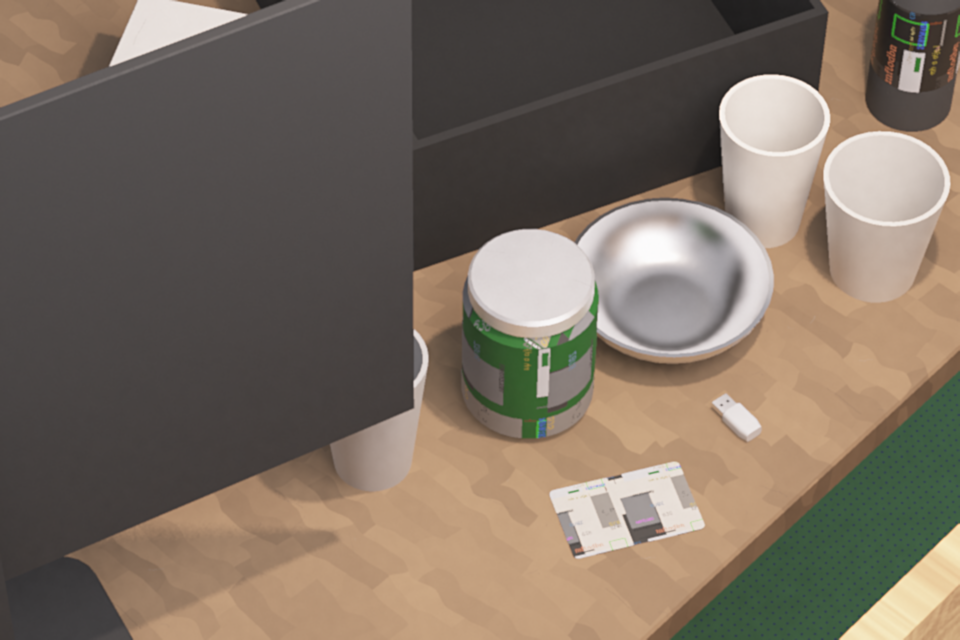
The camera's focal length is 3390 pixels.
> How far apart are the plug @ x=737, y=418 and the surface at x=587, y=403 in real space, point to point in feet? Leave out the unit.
0.3
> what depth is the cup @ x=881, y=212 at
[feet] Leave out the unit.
7.4
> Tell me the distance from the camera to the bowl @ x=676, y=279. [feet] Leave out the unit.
7.3
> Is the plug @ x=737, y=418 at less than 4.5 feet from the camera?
No.
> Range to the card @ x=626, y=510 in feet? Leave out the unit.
7.0
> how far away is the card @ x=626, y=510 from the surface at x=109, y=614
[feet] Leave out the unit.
1.1
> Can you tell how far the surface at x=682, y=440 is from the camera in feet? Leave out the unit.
7.1
